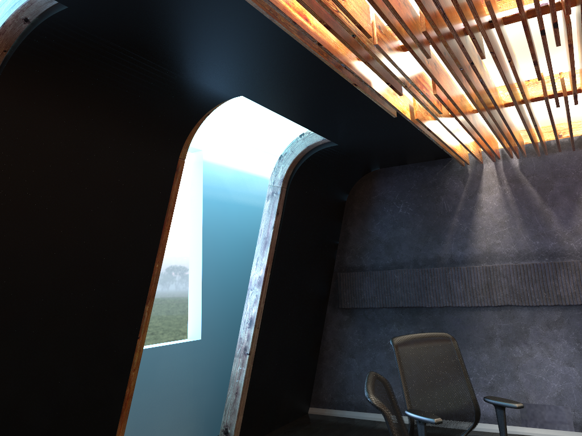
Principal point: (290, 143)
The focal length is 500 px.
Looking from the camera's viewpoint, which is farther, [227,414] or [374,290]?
[374,290]

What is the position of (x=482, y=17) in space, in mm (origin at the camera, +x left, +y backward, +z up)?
(-1062, -2759, 695)

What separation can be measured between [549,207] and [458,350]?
270 centimetres

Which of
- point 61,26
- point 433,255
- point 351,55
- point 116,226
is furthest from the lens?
point 433,255

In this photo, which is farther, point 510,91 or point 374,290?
point 374,290

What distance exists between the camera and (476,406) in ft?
11.3

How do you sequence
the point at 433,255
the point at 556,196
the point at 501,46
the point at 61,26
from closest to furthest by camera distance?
the point at 61,26
the point at 501,46
the point at 556,196
the point at 433,255

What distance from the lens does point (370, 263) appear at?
648 cm

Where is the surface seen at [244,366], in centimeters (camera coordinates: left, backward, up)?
(49, -521, -234)

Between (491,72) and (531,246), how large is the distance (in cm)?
208

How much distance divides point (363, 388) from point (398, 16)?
5172 millimetres

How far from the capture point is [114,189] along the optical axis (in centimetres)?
356

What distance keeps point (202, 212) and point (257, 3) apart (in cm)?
405

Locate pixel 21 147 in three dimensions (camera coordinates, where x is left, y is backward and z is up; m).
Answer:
(1.61, -2.97, -0.02)

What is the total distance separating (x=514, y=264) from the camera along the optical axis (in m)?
5.60

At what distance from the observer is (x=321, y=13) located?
8.46 feet

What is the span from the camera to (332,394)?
6.35 metres

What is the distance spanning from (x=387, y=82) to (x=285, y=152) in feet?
7.60

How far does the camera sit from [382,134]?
505cm

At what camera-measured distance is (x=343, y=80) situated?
367 cm

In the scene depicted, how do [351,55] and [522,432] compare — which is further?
[522,432]

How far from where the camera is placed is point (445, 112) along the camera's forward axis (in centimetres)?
457

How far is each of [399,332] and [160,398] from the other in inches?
113
